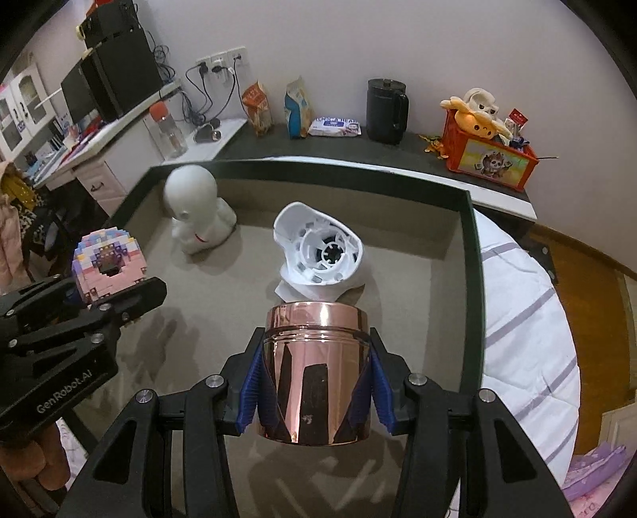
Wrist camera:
Between point (309, 283) and point (225, 308), the nearer to the camera turns out to be point (309, 283).
The 3D distance between point (225, 308) and point (390, 324) comes to 11 cm.
Of point (410, 194) and point (157, 280), the one with the larger depth is point (410, 194).
Weighing point (459, 125) against point (500, 341) for camera distance, the nearer is point (500, 341).
